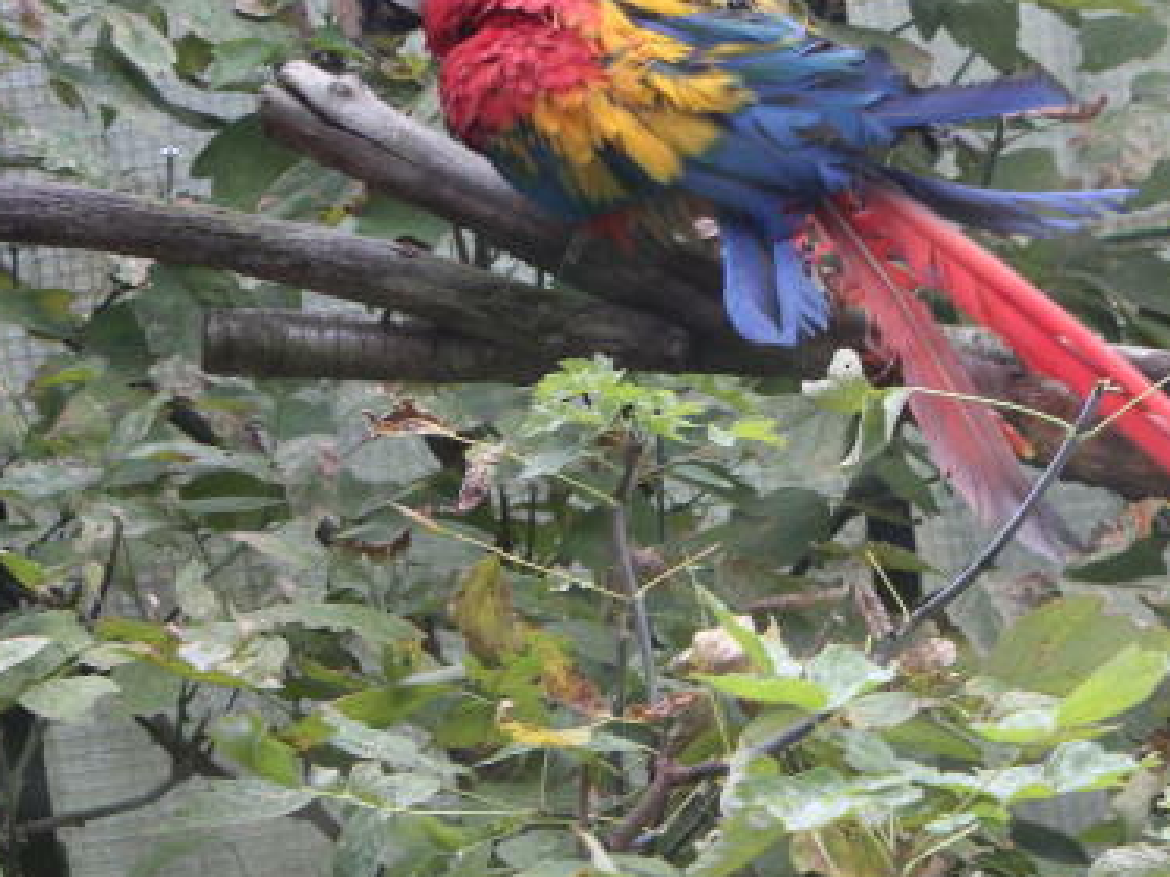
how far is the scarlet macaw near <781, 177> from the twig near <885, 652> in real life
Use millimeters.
470 millimeters

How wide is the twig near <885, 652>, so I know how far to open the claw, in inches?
0.3 inches

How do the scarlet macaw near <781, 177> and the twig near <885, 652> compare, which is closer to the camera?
the twig

